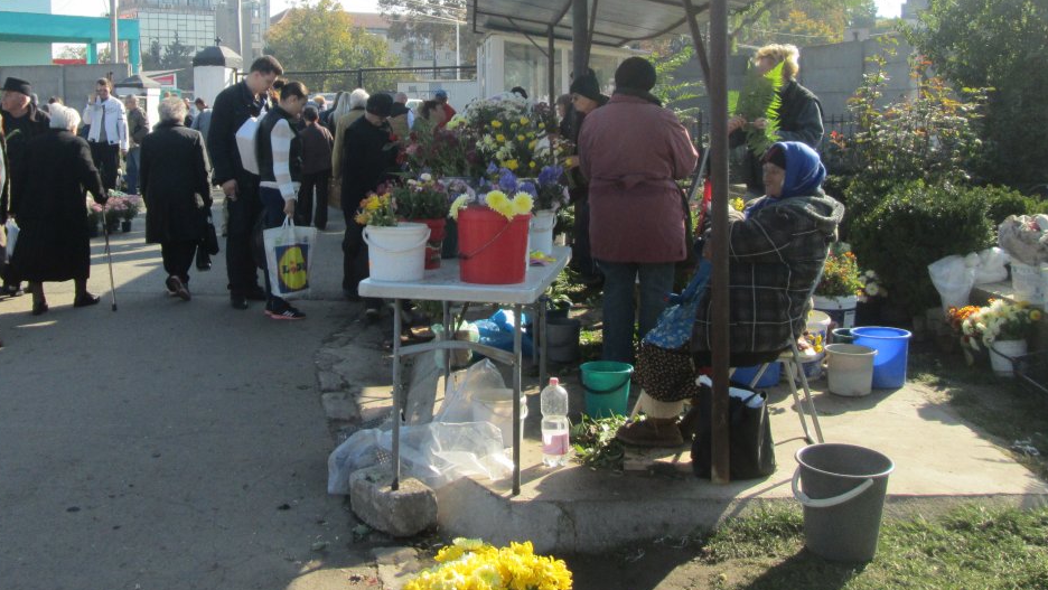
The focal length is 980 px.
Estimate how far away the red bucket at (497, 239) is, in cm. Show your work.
Endpoints: (487, 206), (487, 284)
True size ≈ 32.4 cm
Apparent size = 284 - 206 = 78 px
Distance = focal length * true size / apparent size = 980 * 32.4 / 78 = 407.1 cm
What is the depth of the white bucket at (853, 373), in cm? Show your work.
Endpoints: (849, 343), (849, 398)
True size ≈ 29.3 cm
Apparent size = 398 - 343 = 55 px
Distance = focal length * true size / apparent size = 980 * 29.3 / 55 = 522.1 cm
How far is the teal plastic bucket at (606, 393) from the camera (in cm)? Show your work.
Endpoints: (605, 360), (605, 418)
True size ≈ 28.5 cm
Apparent size = 418 - 360 = 58 px
Distance = focal length * true size / apparent size = 980 * 28.5 / 58 = 481.6 cm
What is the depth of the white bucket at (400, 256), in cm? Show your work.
Endpoints: (363, 235), (430, 235)
True size ≈ 28.0 cm
Apparent size = 430 - 363 = 67 px
Distance = focal length * true size / apparent size = 980 * 28.0 / 67 = 409.6 cm
